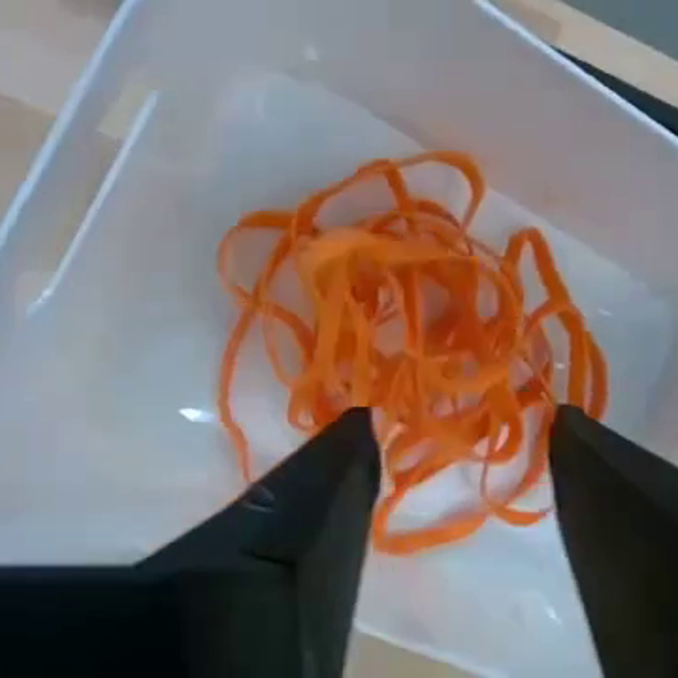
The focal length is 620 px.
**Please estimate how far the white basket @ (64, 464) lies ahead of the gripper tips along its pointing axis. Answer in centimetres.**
About 6.3 cm

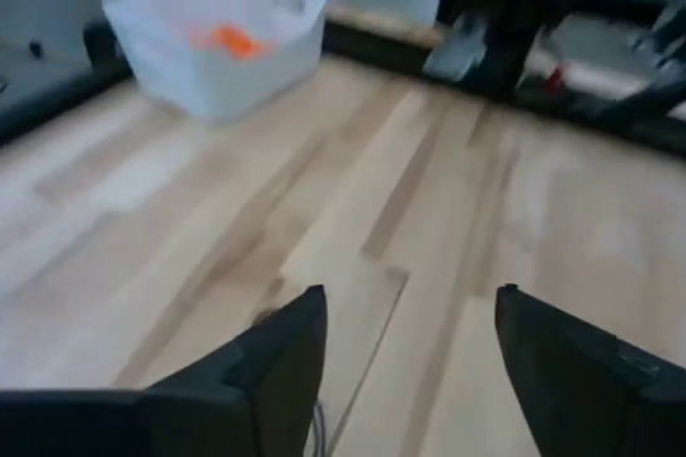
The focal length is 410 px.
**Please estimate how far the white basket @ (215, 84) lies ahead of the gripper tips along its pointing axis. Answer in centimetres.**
About 29.9 cm

